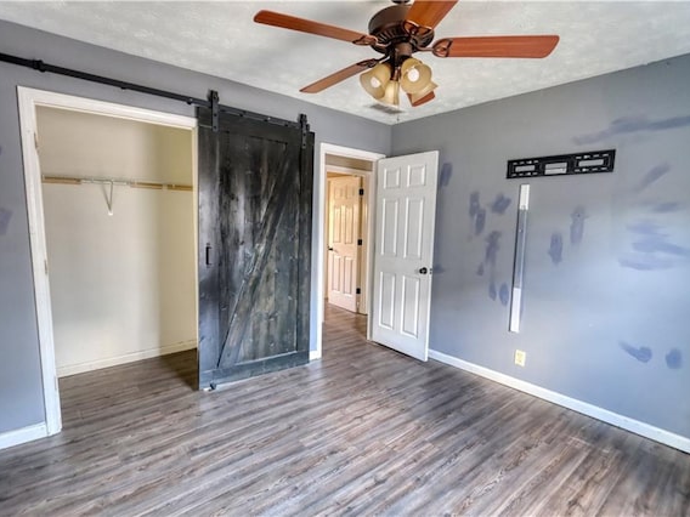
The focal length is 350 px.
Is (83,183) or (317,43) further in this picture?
(83,183)

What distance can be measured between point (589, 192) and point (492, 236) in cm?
81

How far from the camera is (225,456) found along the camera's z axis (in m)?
2.16

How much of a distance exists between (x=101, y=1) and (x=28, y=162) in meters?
1.04

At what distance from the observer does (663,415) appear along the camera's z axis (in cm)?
238

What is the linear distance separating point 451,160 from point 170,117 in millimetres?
2524

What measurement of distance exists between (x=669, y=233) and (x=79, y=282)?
183 inches

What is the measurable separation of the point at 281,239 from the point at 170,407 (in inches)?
63.5

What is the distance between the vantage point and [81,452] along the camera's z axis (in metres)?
2.17

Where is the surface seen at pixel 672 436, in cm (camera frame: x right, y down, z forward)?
(219, 119, 235)

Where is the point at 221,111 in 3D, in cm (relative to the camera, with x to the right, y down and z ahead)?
(-99, -119, 284)

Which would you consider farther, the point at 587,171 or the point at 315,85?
the point at 587,171

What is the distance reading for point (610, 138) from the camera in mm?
2516

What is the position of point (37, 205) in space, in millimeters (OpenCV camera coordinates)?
(-1928, -331, 2211)

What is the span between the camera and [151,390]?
293 cm

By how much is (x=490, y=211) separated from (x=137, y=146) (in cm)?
338

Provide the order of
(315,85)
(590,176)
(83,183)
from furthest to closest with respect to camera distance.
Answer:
(83,183)
(590,176)
(315,85)

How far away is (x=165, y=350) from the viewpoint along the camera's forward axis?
3708 millimetres

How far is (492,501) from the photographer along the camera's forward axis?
1869mm

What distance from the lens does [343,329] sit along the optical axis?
4727mm

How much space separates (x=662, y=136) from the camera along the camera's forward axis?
90.6 inches

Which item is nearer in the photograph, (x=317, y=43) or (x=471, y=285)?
(x=317, y=43)

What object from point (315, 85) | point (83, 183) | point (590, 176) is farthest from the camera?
point (83, 183)
